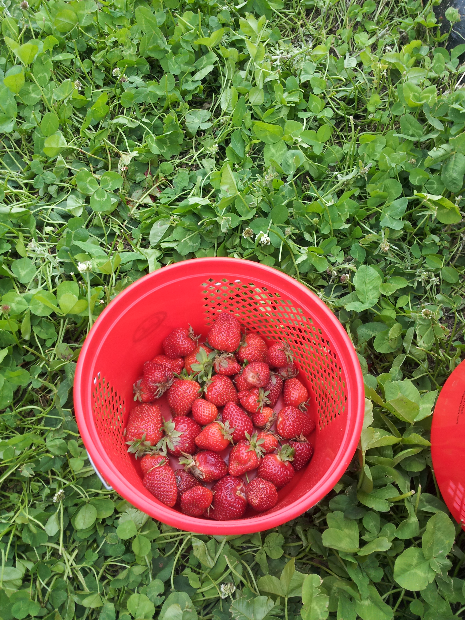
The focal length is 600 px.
check: width of the red plastic basket rim located at [175, 515] < 500 millimetres? yep
Quick check: the pile of strawberries wider than 70 millimetres? yep
Figure out whether the strawberry with pale tip located at [143, 428] or the red plastic basket rim located at [175, 515] is nearer the camera. Looks like the red plastic basket rim.
Any idea how wide the strawberry with pale tip located at [143, 428] is? (in millimetres) Maybe 30 millimetres.
How far away does the pile of strawberries sit from the point where this was shot? (in millimetres) Close to 493 millimetres.
Please estimate the real-world length of the strawberry with pale tip located at [143, 428], taking its longest visible dimension. (in millimetres) It's 46 millimetres long.
